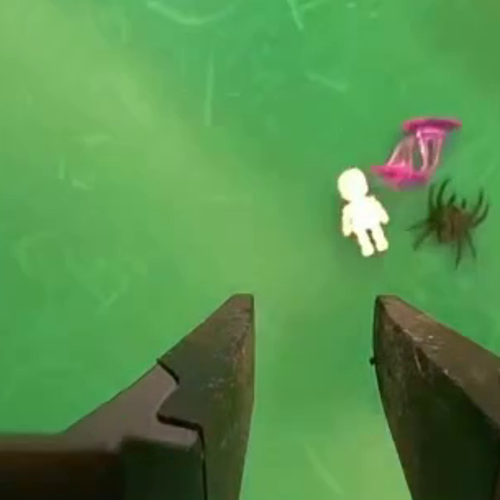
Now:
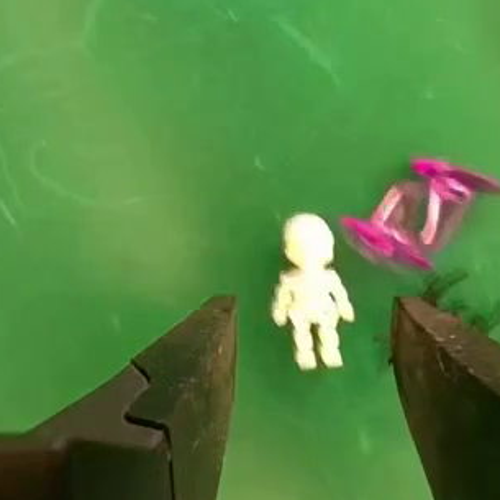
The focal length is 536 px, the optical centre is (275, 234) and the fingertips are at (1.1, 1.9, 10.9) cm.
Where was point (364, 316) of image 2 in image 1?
[395, 218]
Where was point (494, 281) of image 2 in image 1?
[473, 179]
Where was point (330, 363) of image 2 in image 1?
[381, 249]
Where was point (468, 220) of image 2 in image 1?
[446, 148]
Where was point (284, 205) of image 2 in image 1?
[334, 169]
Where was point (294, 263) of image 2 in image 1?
[347, 200]
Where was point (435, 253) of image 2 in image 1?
[431, 172]
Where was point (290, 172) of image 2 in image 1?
[332, 152]
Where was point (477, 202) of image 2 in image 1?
[449, 136]
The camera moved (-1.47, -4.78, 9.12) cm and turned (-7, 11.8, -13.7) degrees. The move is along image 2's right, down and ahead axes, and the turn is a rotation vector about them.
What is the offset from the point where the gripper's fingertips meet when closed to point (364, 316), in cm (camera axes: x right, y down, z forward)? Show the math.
Match in image 1: (395, 218)
Lens distortion: small
Corrected for the turn = (395, 218) rotated by (7, -11.8, 13.7) degrees = (292, 169)
Disparity in y = 169 - 316 = -147 px
Pixels from centre = 169 - 234 = -65 px
Depth = (focal length * move down - pixels from centre * move ahead) / disparity = (536 * (-4.78) - (-65) * 9.12) / (-147) = (-2562.08 - (-592.8)) / (-147) = -1969.28 / (-147) = 13.4 cm
Right of the camera = (x - centre x) * depth / focal length = (364 - 275) * 13.4 / 536 = 2.2 cm
Down from the camera = (y - centre y) * depth / focal length = (316 - 234) * 13.4 / 536 = 2.0 cm
From the fingertips = (right, down, depth) - fingertips = (2.2, 2.0, 13.4) - (1.1, 1.9, 10.9) = (1.1, 0.1, 2.5) cm
Between the fingers? no
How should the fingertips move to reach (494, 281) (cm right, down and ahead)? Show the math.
Match in image 1: (473, 179)
Lens distortion: small
Corrected for the turn = (473, 179) rotated by (7, -11.8, 13.7) degrees = (372, 151)
Disparity in y = 151 - 281 = -130 px
Pixels from centre = 151 - 234 = -83 px
Depth = (focal length * move down - pixels from centre * move ahead) / disparity = (536 * (-4.78) - (-83) * 9.12) / (-130) = (-2562.08 - (-756.96)) / (-130) = -1805.12 / (-130) = 13.9 cm
Right of the camera = (x - centre x) * depth / focal length = (494 - 275) * 13.9 / 536 = 5.7 cm
Down from the camera = (y - centre y) * depth / focal length = (281 - 234) * 13.9 / 536 = 1.2 cm
From the fingertips = (right, down, depth) - fingertips = (5.7, 1.2, 13.9) - (1.1, 1.9, 10.9) = (4.6, -0.7, 3.0) cm
Between the fingers? no
